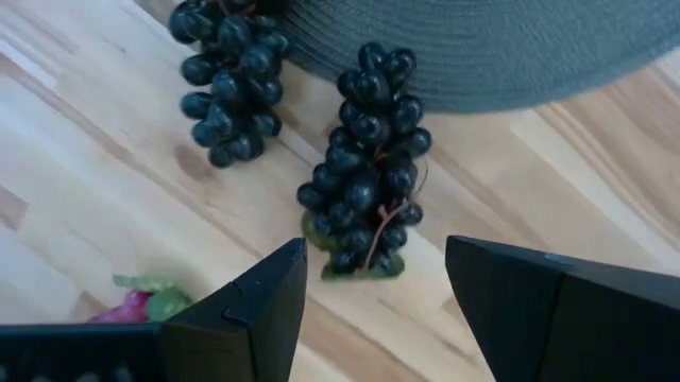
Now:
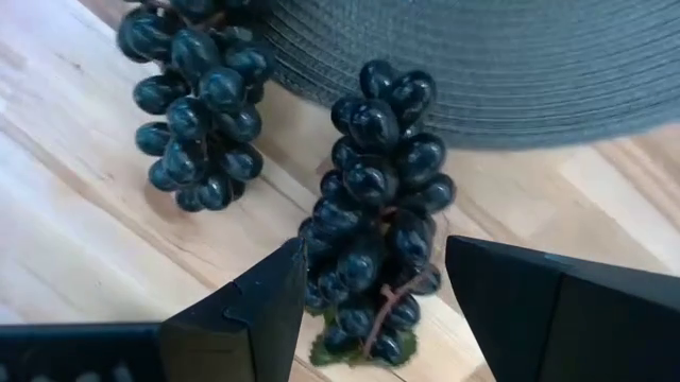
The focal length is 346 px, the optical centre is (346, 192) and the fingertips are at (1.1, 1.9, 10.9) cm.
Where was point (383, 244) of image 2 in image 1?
[378, 179]
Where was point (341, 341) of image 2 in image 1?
[346, 262]
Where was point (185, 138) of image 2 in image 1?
[225, 101]
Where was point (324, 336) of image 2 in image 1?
[331, 263]
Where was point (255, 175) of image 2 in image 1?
[276, 134]
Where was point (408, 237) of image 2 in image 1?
[397, 173]
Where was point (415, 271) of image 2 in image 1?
[403, 199]
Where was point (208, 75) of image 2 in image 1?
[246, 51]
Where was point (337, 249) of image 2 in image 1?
[343, 183]
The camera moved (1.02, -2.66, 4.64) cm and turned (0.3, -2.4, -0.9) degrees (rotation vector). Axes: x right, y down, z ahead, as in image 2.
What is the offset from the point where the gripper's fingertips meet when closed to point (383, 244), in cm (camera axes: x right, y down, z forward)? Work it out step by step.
In image 1: (378, 179)
Lens distortion: small
With the camera's turn undone = (378, 179) rotated by (-0.3, 2.4, 0.9) degrees = (393, 181)
Parallax in y = 181 - 244 = -63 px
Pixels from centre = 181 - 192 = -11 px
Depth = (focal length · move down - pixels from centre · move ahead) / parallax = (346 · (-2.66) - (-11) · 4.64) / (-63) = (-920.36 - (-51.04)) / (-63) = -869.32 / (-63) = 13.8 cm
Right of the camera = (x - centre x) · depth / focal length = (383 - 346) · 13.8 / 346 = 1.5 cm
Down from the camera = (y - centre y) · depth / focal length = (244 - 192) · 13.8 / 346 = 2.1 cm
Offset = (right, down, depth) - fingertips = (1.5, 2.1, 13.8) - (1.1, 1.9, 10.9) = (0.4, 0.2, 2.9) cm
Would the fingertips close on that exact spot? no
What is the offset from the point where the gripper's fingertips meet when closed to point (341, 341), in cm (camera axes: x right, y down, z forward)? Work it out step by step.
In image 1: (346, 262)
Lens distortion: small
With the camera's turn undone = (346, 262) rotated by (-0.3, 2.4, 0.9) degrees = (359, 264)
Parallax in y = 264 - 341 = -77 px
Pixels from centre = 264 - 192 = 72 px
Depth = (focal length · move down - pixels from centre · move ahead) / parallax = (346 · (-2.66) - 72 · 4.64) / (-77) = (-920.36 - 334.08) / (-77) = -1254.44 / (-77) = 16.3 cm
Right of the camera = (x - centre x) · depth / focal length = (341 - 346) · 16.3 / 346 = -0.2 cm
Down from the camera = (y - centre y) · depth / focal length = (341 - 192) · 16.3 / 346 = 7.0 cm
Offset = (right, down, depth) - fingertips = (-0.2, 7.0, 16.3) - (1.1, 1.9, 10.9) = (-1.3, 5.1, 5.4) cm
Would the fingertips close on that exact spot? no
